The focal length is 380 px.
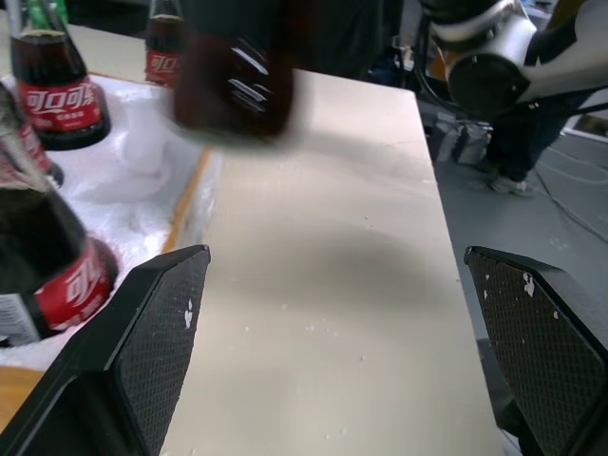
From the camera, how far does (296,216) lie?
0.372 m

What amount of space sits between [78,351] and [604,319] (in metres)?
0.087

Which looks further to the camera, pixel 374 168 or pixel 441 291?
pixel 374 168

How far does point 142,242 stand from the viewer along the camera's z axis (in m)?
0.205

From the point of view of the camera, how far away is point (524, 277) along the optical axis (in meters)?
0.077

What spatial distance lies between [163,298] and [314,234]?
287 millimetres

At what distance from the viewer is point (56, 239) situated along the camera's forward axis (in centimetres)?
13.7

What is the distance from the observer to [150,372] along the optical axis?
65mm

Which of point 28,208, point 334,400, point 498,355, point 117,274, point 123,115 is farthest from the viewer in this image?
point 123,115

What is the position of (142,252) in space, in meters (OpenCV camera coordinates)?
(-0.086, 0.012, 0.200)

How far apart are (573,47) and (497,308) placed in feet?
1.030

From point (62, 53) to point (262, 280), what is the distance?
0.708 ft

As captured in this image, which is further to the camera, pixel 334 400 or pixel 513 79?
pixel 513 79

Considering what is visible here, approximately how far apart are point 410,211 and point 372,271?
0.111m

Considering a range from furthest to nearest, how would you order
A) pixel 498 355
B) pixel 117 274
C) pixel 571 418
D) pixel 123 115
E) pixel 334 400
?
pixel 123 115 → pixel 334 400 → pixel 117 274 → pixel 498 355 → pixel 571 418

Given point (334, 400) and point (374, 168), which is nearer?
point (334, 400)

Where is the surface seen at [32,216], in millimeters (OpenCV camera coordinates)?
(-93, -4, 127)

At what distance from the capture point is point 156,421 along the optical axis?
0.067 m

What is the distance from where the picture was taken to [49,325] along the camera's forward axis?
148mm

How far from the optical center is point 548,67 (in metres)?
0.306

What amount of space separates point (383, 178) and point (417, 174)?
52 mm

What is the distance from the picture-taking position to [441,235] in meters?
0.386

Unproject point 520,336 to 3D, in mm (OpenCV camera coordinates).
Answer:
(46, 23, 78)
